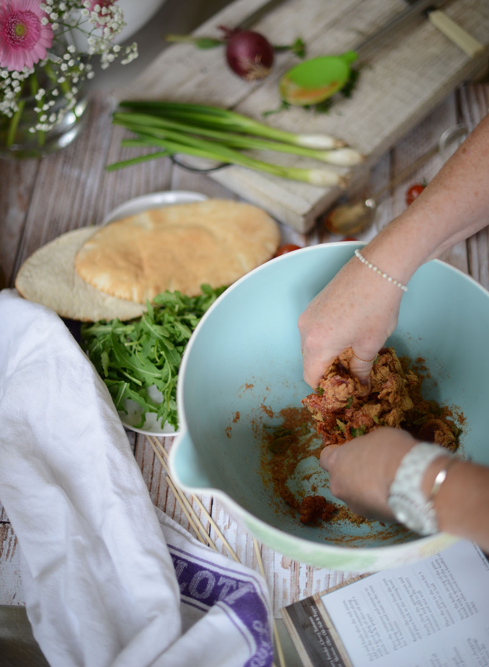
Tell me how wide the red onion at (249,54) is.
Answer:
78 millimeters
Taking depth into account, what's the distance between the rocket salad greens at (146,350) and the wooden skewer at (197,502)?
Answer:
167 millimeters
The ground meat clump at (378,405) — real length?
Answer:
140 millimeters
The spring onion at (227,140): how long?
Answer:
307 millimeters
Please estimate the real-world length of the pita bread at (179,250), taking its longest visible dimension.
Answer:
237 millimeters
